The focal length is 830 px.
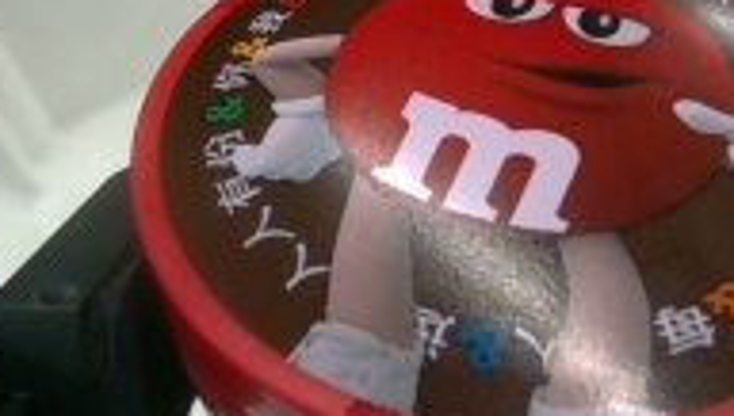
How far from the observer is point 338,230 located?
69 millimetres

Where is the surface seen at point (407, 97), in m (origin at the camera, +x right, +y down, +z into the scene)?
(0.004, -0.011, 0.078)

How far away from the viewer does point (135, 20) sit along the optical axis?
0.335m

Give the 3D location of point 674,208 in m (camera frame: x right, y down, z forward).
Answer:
(0.026, 0.000, 0.068)

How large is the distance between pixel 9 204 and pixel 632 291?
28.5 centimetres

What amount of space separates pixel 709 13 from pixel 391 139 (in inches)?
1.50

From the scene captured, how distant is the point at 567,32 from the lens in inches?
3.28

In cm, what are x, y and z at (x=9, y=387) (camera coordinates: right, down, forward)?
(-3.0, 1.5, 7.3)

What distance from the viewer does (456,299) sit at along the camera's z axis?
64mm

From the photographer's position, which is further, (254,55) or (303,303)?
(254,55)

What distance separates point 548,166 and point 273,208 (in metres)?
0.024

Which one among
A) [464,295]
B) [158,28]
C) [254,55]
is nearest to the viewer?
[464,295]

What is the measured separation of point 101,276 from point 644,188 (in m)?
0.047

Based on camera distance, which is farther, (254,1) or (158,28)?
(158,28)

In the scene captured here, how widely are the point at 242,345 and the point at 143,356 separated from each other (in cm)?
2.0

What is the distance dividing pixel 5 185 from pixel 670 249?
28.8 centimetres

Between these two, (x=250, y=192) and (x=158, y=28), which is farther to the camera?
(x=158, y=28)

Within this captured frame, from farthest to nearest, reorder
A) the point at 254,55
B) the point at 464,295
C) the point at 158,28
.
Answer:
the point at 158,28 > the point at 254,55 > the point at 464,295

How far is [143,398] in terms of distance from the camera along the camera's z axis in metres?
0.080

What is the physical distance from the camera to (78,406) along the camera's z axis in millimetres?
72

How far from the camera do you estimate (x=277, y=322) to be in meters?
0.063

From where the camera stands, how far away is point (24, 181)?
0.315 m

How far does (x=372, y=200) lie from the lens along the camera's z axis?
0.070m
